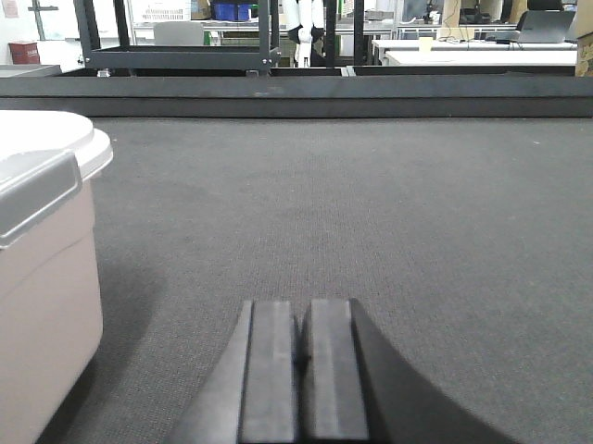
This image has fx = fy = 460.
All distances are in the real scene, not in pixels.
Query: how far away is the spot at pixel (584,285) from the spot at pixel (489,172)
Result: About 28.1 centimetres, straight-line.
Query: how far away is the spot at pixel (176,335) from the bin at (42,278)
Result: About 12.7 centimetres, straight-line.
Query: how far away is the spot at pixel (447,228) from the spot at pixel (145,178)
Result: About 40.8 centimetres, straight-line.
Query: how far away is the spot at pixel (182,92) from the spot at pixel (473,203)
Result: About 62.0 centimetres, straight-line.
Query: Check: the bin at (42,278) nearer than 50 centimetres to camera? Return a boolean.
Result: True
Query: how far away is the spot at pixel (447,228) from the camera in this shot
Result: The camera is 49.2 centimetres from the spot at pixel (447,228).
